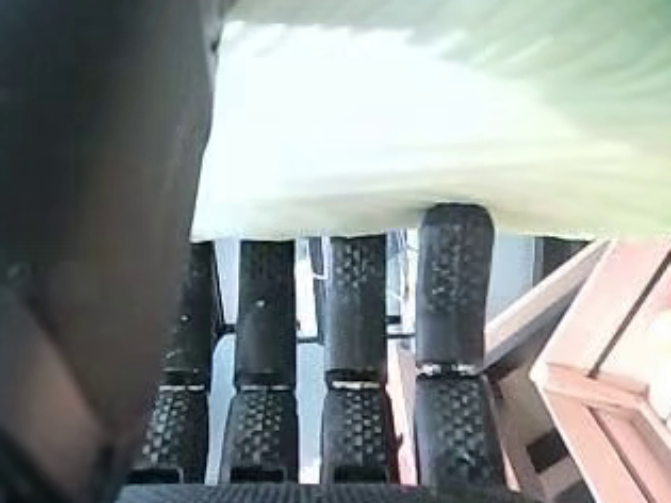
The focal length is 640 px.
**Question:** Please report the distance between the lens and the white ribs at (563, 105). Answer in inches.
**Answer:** I'd say 4.7 in.

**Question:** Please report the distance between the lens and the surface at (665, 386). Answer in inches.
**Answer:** I'd say 30.0 in.

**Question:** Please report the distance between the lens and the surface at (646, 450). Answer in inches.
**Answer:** I'd say 26.4 in.

